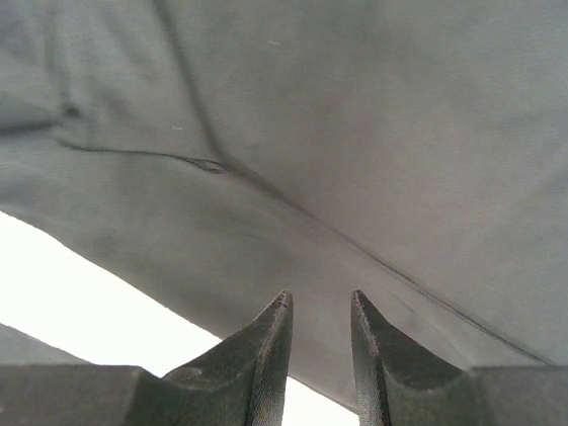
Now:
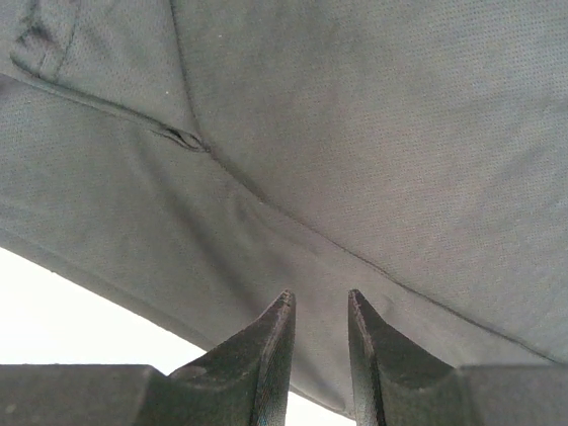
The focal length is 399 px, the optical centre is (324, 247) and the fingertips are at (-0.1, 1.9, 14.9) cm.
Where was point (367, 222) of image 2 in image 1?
[395, 228]
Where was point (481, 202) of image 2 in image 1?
[516, 218]
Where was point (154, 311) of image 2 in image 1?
[178, 305]
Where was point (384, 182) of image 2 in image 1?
[417, 190]
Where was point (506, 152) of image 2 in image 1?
[547, 169]
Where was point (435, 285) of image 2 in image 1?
[462, 297]
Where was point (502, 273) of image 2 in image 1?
[533, 290]
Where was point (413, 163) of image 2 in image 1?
[449, 173]
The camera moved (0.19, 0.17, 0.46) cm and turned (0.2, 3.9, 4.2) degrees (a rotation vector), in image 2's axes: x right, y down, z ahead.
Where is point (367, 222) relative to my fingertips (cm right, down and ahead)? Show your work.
In image 1: (395, 228)
Lens distortion: small
Without the rotation = (395, 228) rotated by (-0.2, -3.9, -4.2) degrees = (366, 225)
Disparity in y = 225 − 222 = 3 px, too small to triangulate
Depth by eye ≈ 19.7 cm
Right of the camera = (x − centre x) × depth ÷ focal length = (367 − 324) × 19.7 ÷ 399 = 2.1 cm
Down from the camera = (y − centre y) × depth ÷ focal length = (222 − 247) × 19.7 ÷ 399 = -1.2 cm
From the fingertips = (right, down, depth) − fingertips = (2.1, -1.2, 19.7) − (-0.1, 1.9, 14.9) = (2.2, -3.1, 4.8) cm
Between the fingers? no
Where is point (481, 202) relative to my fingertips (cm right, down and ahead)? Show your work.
In image 1: (516, 218)
Lens distortion: small
Without the rotation = (516, 218) rotated by (-0.2, -3.9, -4.2) degrees = (481, 208)
Disparity in y = 208 − 202 = 6 px, too small to triangulate
Depth by eye ≈ 19.4 cm
Right of the camera = (x − centre x) × depth ÷ focal length = (481 − 324) × 19.4 ÷ 399 = 7.6 cm
Down from the camera = (y − centre y) × depth ÷ focal length = (202 − 247) × 19.4 ÷ 399 = -2.2 cm
From the fingertips = (right, down, depth) − fingertips = (7.6, -2.2, 19.4) − (-0.1, 1.9, 14.9) = (7.7, -4.1, 4.5) cm
Between the fingers? no
